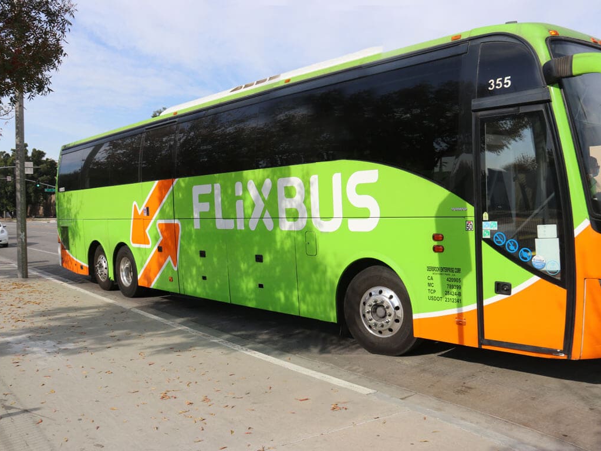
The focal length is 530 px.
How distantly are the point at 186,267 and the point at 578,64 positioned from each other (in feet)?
22.7

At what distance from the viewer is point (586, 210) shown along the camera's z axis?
15.6 ft

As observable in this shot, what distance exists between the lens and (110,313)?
9619 mm

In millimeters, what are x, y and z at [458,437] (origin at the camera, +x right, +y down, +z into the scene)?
(1222, 1636, 4129)

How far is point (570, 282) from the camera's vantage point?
481cm

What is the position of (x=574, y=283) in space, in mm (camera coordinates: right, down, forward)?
(2444, 516, 4785)

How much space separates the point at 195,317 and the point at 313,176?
3.79 m

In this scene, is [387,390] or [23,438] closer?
[23,438]

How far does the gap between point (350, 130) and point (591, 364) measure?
3.85 m

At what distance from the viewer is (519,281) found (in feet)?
16.8

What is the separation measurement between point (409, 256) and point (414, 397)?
158 centimetres

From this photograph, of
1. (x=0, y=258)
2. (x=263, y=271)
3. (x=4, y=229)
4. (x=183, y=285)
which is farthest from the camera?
(x=4, y=229)

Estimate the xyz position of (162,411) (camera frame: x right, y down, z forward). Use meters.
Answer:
(-1.26, 1.70, 4.84)

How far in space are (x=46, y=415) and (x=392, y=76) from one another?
505cm

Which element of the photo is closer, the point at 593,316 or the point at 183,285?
the point at 593,316

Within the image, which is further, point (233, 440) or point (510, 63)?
point (510, 63)

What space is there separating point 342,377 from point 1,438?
323 centimetres

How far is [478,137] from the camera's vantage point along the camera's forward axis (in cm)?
543

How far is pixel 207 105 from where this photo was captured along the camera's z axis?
902cm

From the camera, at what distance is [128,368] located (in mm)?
6196

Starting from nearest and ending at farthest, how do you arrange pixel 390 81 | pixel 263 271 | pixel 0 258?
pixel 390 81, pixel 263 271, pixel 0 258

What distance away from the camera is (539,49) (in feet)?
16.5

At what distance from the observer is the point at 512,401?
4.92 meters
